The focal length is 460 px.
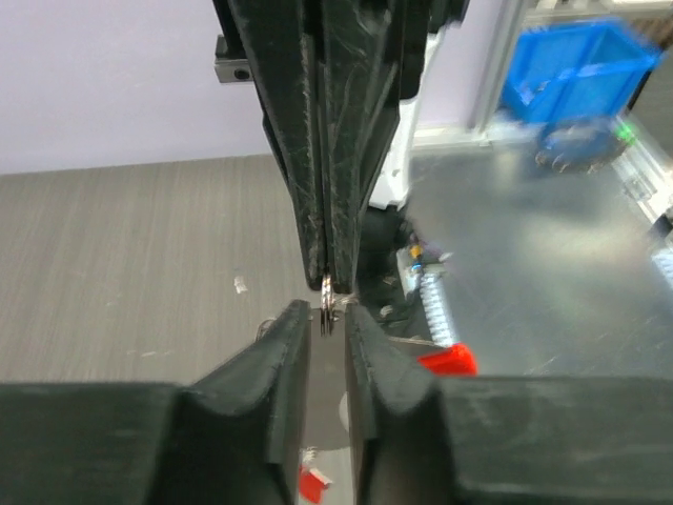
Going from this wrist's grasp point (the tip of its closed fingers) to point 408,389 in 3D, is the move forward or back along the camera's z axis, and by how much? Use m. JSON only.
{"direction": "back", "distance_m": 0.073}

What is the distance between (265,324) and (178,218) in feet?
0.83

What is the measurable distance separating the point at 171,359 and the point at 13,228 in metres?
0.38

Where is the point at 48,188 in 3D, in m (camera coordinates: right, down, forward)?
(-0.496, -0.110, 0.773)

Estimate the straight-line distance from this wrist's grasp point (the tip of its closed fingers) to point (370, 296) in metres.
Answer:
0.48

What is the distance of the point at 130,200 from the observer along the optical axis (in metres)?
0.76

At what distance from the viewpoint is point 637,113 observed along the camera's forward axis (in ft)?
7.56

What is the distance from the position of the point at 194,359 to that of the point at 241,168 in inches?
14.36

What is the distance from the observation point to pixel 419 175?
793 millimetres

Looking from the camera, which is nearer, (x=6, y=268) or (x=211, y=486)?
(x=211, y=486)

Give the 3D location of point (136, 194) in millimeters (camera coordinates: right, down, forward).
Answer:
(-340, -99, 766)

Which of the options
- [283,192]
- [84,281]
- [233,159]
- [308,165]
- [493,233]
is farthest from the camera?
[233,159]

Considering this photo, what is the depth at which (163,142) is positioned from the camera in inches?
32.05

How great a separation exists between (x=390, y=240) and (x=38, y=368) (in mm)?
473

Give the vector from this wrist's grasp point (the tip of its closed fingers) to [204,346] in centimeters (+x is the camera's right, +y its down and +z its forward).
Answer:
(-16.8, 10.4, 44.0)

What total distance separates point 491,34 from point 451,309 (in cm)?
45.9

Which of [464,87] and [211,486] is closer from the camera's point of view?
[211,486]

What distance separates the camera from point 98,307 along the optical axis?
62.5cm

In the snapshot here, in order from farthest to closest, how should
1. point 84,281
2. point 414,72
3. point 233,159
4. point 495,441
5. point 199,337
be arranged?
point 233,159, point 84,281, point 199,337, point 414,72, point 495,441

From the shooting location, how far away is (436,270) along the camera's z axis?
66.3 cm

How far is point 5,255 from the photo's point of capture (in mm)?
682

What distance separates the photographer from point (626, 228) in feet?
2.35

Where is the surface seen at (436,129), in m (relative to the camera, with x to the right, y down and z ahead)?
(0.191, -0.233, 0.867)

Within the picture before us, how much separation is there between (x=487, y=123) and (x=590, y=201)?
0.23m

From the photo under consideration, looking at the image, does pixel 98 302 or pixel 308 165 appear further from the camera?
pixel 98 302

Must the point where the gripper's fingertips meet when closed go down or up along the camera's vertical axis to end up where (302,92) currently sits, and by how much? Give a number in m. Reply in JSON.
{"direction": "up", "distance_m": 0.061}

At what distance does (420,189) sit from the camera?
771 millimetres
